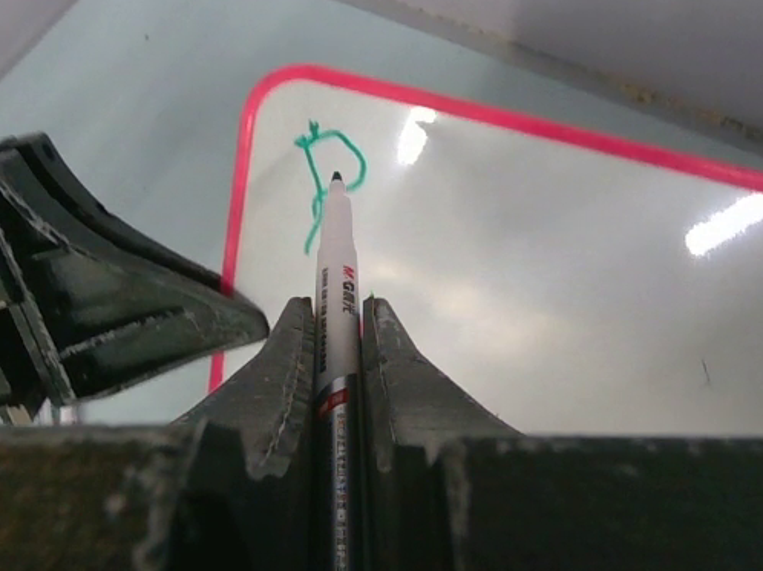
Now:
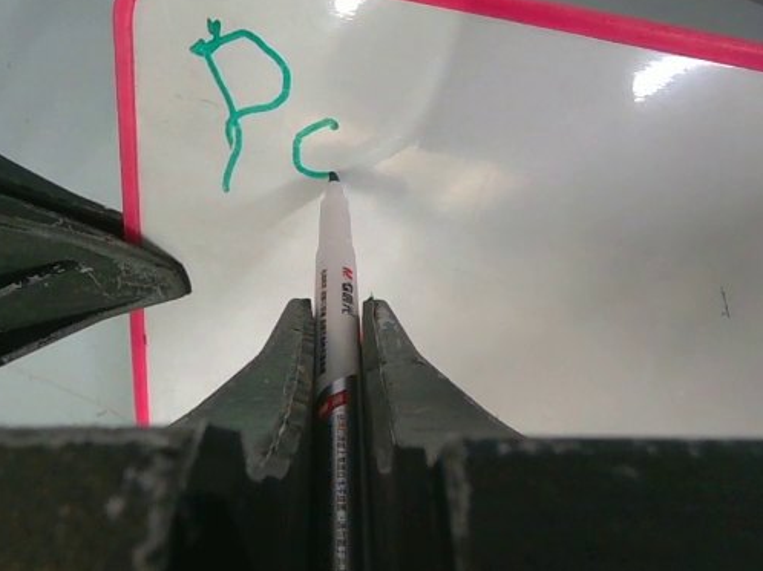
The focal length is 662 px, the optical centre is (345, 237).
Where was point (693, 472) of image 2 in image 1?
on the gripper
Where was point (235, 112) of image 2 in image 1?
[321, 192]
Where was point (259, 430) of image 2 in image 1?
on the gripper
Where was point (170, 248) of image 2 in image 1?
[256, 300]
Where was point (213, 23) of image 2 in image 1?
[313, 124]
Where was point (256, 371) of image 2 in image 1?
on the gripper
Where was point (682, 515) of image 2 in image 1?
on the gripper
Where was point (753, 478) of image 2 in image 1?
on the gripper
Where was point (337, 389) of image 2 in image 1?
on the gripper
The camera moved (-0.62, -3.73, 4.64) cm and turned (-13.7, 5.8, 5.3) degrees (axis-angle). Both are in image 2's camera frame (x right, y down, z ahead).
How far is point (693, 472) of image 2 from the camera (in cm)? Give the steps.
In image 1: it moves with the camera, so can't triangulate
Estimated depth ≈ 3.3 cm
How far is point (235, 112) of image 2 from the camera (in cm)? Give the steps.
In image 1: (321, 192)
Lens distortion: small
Corrected for the turn = (321, 192) rotated by (13.7, -5.8, -5.3) degrees = (239, 32)
Shift in y = 32 - 112 = -80 px
Pixels from centre = 32 - 237 = -205 px
Depth = (focal length × move down - pixels from centre × move ahead) / shift = (662 × (-3.73) - (-205) × 4.64) / (-80) = (-2469.26 - (-951.2)) / (-80) = -1518.06 / (-80) = 19.0 cm
